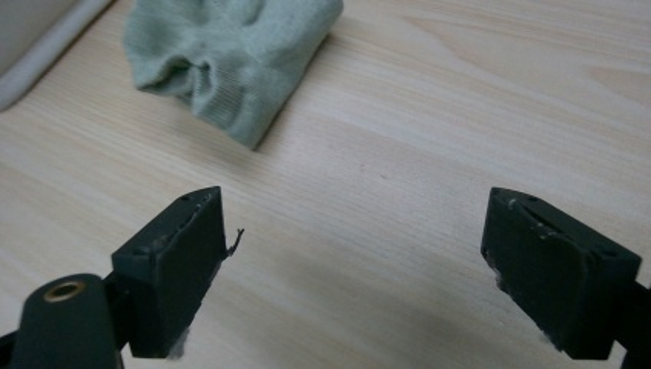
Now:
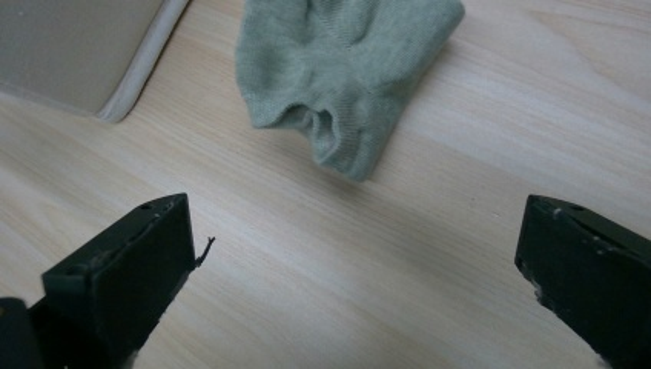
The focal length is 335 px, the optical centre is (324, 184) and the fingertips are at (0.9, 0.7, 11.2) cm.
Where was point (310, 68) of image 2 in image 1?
[201, 40]
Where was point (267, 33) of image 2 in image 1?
[162, 10]
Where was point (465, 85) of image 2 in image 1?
[352, 69]
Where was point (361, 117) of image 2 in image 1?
[244, 77]
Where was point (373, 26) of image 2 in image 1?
[264, 12]
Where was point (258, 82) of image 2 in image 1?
[145, 45]
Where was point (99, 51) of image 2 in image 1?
out of view
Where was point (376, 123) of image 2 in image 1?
[263, 89]
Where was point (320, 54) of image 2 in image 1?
[213, 32]
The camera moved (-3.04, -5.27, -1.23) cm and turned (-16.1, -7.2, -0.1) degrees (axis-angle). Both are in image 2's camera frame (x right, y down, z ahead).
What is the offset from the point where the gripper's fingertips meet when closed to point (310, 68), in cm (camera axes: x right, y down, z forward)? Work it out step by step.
Match in image 1: (201, 40)
Lens distortion: small
Without the rotation = (201, 40) rotated by (16.1, 7.2, 0.1) degrees = (230, -81)
Disparity in y = -81 − 68 = -149 px
Pixels from centre = -81 − 184 = -265 px
Depth = (focal length × move down − pixels from centre × move ahead) ÷ disparity = (335 × (-5.27) − (-265) × (-1.23)) ÷ (-149) = (-1765.45 − 325.95) ÷ (-149) = -2091.4 ÷ (-149) = 14.0 cm
Right of the camera = (x − centre x) × depth ÷ focal length = (310 − 324) × 14.0 ÷ 335 = -0.6 cm
Down from the camera = (y − centre y) × depth ÷ focal length = (68 − 184) × 14.0 ÷ 335 = -4.8 cm
From the fingertips = (right, down, depth) − fingertips = (-0.6, -4.8, 14.0) − (0.9, 0.7, 11.2) = (-1.5, -5.5, 2.8) cm
Between the fingers? no
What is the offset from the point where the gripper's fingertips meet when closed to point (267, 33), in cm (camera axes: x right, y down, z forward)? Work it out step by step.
Match in image 1: (162, 10)
Lens distortion: small
Without the rotation = (162, 10) rotated by (16.1, 7.2, 0.1) degrees = (184, -119)
Disparity in y = -119 − 33 = -152 px
Pixels from centre = -119 − 184 = -303 px
Depth = (focal length × move down − pixels from centre × move ahead) ÷ disparity = (335 × (-5.27) − (-303) × (-1.23)) ÷ (-152) = (-1765.45 − 372.69) ÷ (-152) = -2138.14 ÷ (-152) = 14.1 cm
Right of the camera = (x − centre x) × depth ÷ focal length = (267 − 324) × 14.1 ÷ 335 = -2.4 cm
Down from the camera = (y − centre y) × depth ÷ focal length = (33 − 184) × 14.1 ÷ 335 = -6.4 cm
From the fingertips = (right, down, depth) − fingertips = (-2.4, -6.4, 14.1) − (0.9, 0.7, 11.2) = (-3.3, -7.1, 2.9) cm
Between the fingers? no
